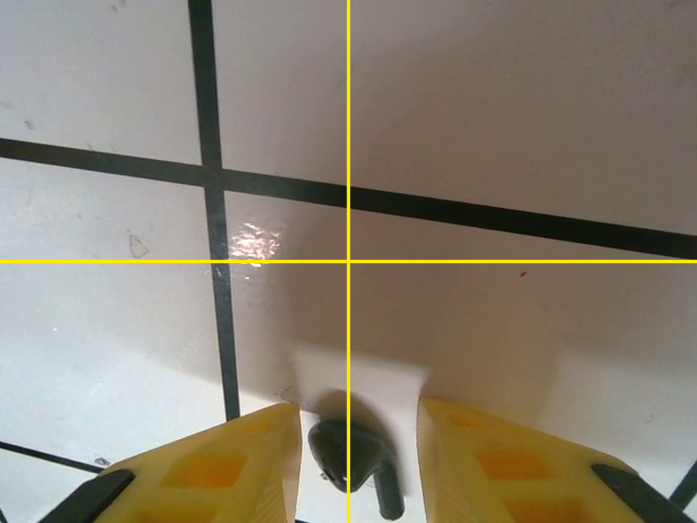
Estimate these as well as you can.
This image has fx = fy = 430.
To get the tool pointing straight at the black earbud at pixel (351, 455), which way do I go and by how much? Move 0.1 in left and 0.2 in down to align with the black earbud at pixel (351, 455).
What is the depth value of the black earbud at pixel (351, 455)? Somewhere near 3.6 in.
